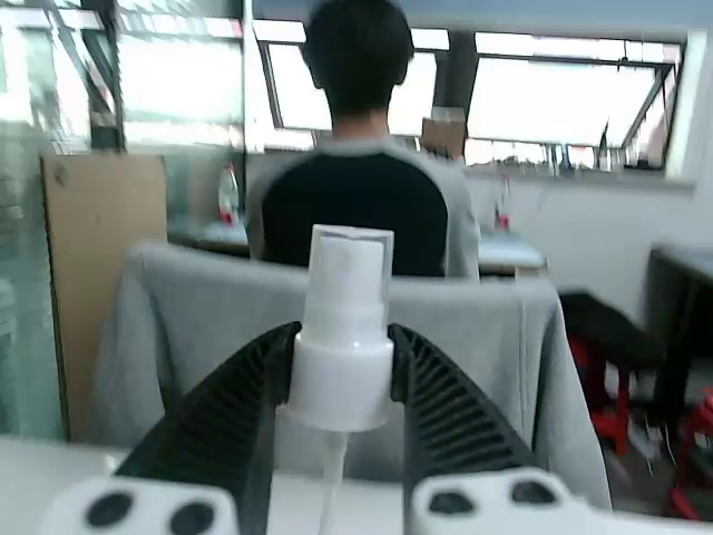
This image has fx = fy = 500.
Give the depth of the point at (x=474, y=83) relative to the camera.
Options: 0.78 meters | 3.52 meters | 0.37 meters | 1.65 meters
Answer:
1.65 meters
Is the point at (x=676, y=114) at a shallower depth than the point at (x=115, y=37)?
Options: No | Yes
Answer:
No
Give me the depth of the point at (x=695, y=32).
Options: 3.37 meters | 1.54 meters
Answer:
1.54 meters
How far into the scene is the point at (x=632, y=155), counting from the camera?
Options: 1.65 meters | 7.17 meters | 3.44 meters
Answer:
1.65 meters
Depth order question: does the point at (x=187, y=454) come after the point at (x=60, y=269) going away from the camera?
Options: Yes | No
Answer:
No
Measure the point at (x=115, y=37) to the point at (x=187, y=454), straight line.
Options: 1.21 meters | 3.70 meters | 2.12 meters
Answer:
1.21 meters
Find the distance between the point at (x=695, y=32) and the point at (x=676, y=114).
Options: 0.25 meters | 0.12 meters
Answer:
0.25 meters
